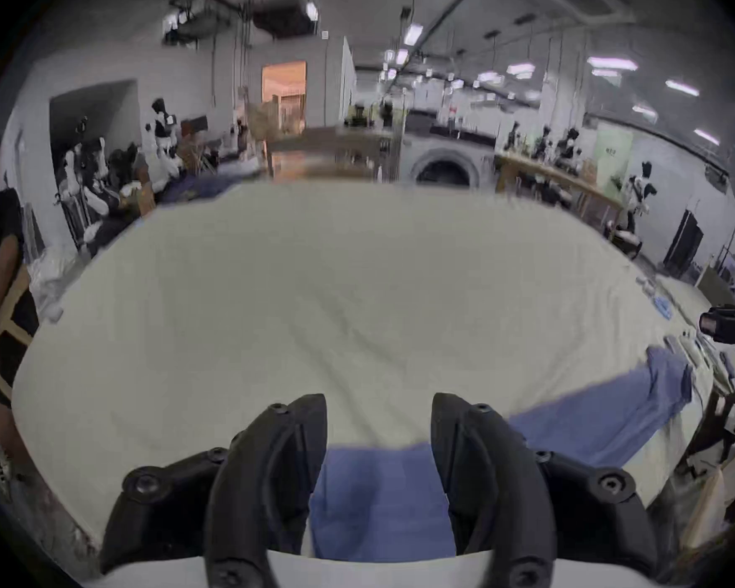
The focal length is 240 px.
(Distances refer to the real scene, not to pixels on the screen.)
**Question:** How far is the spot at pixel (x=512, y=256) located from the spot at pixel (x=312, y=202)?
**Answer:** It's about 55.2 centimetres.

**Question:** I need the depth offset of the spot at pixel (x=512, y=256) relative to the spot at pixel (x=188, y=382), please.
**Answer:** The spot at pixel (x=512, y=256) is 26.3 centimetres farther back.

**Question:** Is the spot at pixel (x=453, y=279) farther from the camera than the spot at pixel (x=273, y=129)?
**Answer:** No

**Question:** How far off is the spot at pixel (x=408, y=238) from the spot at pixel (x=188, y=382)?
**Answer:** Best guess: 46.5 centimetres.

